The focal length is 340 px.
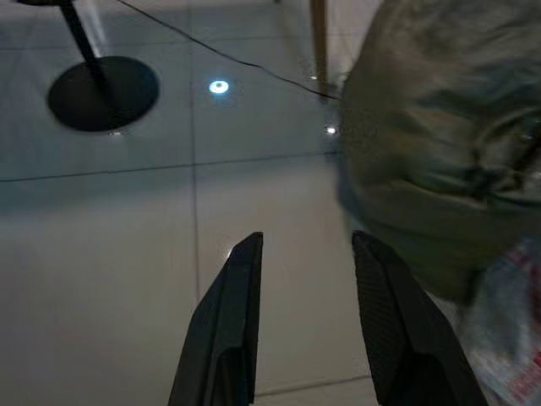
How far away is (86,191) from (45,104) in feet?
1.33

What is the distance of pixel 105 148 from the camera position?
997 millimetres

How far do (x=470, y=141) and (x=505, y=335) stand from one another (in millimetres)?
389

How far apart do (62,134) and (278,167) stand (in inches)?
25.61

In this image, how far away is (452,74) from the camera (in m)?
0.53

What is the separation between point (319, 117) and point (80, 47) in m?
0.71

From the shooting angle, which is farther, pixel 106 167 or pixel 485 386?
pixel 106 167

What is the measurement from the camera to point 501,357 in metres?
0.64

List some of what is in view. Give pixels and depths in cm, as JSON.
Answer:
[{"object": "olive sack", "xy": [439, 144], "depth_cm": 52.9}]

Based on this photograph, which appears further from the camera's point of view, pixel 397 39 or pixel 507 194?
pixel 397 39

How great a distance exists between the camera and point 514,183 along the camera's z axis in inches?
18.94

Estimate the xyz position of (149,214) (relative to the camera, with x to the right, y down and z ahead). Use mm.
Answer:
(-309, 42, 886)

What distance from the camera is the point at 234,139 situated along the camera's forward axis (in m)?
1.02

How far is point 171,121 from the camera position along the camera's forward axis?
1.07m

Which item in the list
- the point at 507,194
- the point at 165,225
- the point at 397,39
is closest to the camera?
the point at 507,194

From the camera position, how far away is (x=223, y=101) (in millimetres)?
1119

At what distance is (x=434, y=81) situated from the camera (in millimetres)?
543

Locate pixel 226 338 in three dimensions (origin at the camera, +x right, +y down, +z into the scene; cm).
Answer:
(-0.9, 2.8, 6.9)
